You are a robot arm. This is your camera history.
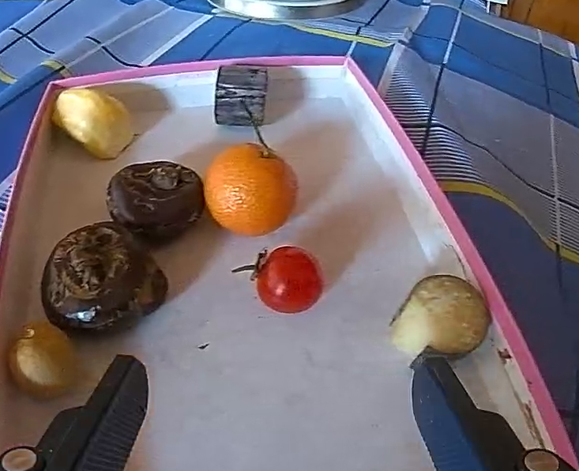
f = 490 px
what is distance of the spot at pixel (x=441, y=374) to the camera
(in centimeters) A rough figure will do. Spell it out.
Ten centimetres
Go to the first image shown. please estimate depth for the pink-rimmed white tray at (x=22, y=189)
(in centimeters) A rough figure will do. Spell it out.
Twenty centimetres
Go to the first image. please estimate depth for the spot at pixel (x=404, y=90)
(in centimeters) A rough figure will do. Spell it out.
Thirty-one centimetres
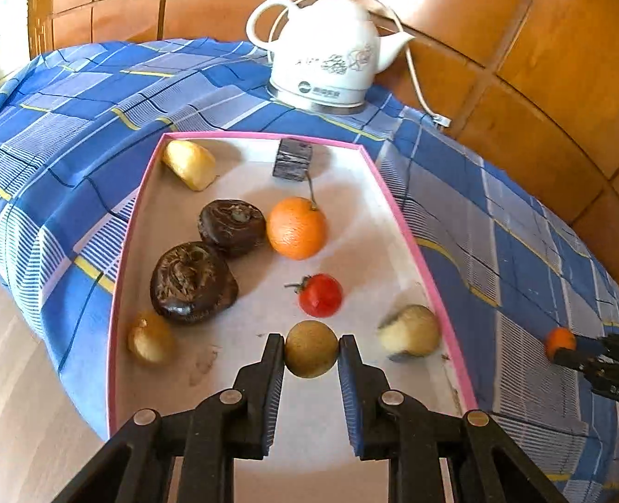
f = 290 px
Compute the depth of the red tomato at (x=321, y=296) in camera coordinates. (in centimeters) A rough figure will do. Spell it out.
Sixteen centimetres
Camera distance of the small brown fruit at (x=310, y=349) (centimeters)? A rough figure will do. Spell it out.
Eleven centimetres
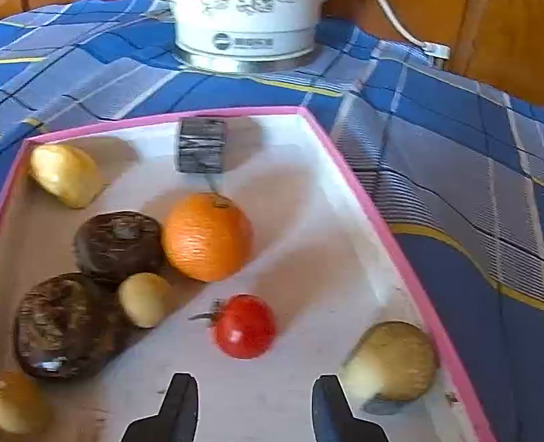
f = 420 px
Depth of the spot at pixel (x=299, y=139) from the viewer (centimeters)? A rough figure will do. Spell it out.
Twenty-eight centimetres
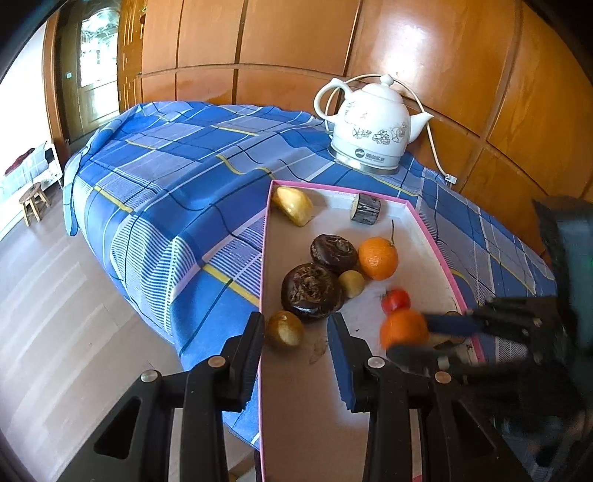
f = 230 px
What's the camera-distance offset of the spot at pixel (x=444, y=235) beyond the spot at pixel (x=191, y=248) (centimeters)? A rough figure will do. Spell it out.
Nine centimetres
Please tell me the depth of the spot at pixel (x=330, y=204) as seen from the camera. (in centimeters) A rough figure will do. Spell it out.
Twenty-eight centimetres
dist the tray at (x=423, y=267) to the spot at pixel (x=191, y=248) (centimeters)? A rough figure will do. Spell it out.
Twenty-five centimetres
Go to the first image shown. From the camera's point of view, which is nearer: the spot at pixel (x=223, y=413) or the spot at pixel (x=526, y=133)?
The spot at pixel (x=223, y=413)
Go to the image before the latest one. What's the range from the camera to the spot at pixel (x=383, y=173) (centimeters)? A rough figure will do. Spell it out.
Twenty-six centimetres
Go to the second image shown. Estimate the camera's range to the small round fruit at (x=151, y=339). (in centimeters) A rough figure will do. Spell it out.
Twelve centimetres
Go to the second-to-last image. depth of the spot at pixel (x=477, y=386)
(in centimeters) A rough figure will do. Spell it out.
Sixteen centimetres
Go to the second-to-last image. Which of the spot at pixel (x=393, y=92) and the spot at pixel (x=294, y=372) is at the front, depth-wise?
The spot at pixel (x=294, y=372)
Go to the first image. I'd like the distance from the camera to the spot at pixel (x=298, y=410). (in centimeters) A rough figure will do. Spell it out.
Seventeen centimetres
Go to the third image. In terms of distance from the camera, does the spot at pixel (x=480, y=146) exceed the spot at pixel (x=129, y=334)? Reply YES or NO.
YES
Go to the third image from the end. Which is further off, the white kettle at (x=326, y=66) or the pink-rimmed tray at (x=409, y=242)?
The white kettle
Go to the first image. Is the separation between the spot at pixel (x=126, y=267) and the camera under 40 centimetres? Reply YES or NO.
YES
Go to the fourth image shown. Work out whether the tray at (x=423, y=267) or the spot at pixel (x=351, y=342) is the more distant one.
The tray at (x=423, y=267)
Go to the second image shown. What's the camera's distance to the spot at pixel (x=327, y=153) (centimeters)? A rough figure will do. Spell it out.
Twenty-six centimetres
